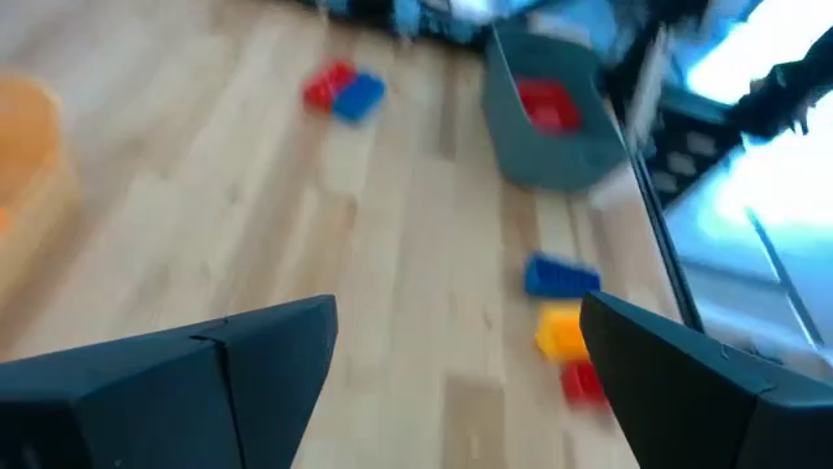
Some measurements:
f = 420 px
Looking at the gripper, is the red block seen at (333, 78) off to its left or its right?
left
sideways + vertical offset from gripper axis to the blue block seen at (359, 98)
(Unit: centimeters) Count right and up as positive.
[-7.4, +4.3]
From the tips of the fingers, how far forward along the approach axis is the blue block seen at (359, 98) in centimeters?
35.9
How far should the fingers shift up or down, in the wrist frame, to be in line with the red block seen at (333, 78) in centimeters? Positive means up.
+6.2
